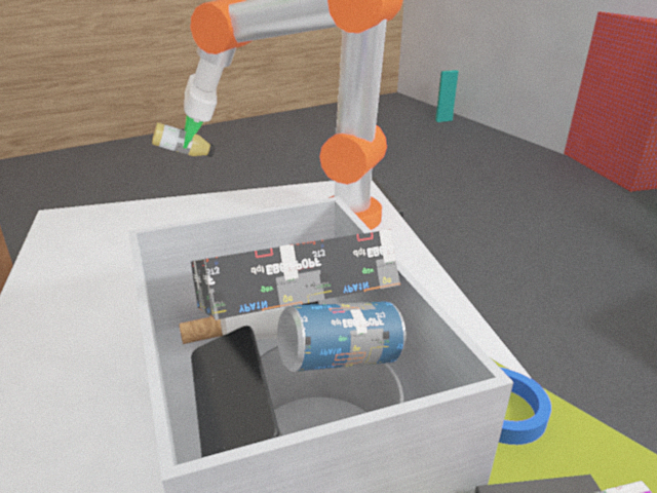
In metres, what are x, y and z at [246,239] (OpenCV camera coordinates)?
(-0.117, -0.009, 0.772)

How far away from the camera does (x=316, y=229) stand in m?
0.808

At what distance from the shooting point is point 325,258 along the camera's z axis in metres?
0.577

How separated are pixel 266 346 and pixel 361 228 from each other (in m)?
0.216

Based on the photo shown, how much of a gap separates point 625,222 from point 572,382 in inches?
46.87

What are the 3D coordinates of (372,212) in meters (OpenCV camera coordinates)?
(0.083, -0.067, 1.067)

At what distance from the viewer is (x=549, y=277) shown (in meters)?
2.158

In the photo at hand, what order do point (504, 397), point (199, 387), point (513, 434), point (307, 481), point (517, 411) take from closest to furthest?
point (307, 481), point (504, 397), point (199, 387), point (513, 434), point (517, 411)

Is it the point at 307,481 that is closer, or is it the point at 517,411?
the point at 307,481

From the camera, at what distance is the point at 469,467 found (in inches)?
20.77

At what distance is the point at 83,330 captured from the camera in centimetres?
79.9

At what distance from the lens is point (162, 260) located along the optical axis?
2.424 feet

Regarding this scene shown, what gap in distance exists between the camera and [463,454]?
51.3cm

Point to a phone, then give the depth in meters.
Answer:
(232, 393), 0.530 meters

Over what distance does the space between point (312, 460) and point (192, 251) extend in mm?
392

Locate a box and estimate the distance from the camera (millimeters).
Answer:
(294, 274), 565 millimeters

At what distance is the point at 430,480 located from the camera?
1.688 ft

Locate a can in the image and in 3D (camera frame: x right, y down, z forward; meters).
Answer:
(340,335), at (0.011, 0.087, 0.541)

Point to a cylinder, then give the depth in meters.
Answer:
(200, 330), 0.759 meters

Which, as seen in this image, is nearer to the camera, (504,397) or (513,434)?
(504,397)

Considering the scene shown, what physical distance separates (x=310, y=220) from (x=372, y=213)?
11.44 inches
